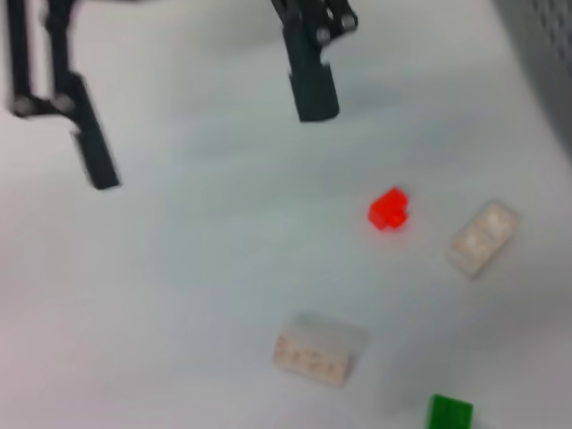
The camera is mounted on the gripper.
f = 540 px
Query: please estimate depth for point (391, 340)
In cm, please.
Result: 23.8 centimeters.
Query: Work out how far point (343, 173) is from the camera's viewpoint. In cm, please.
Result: 27.1 centimeters.
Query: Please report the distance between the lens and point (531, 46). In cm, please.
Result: 27.3 centimeters.
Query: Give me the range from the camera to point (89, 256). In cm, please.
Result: 26.2 centimeters.
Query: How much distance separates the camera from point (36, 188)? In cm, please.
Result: 27.9 centimeters.
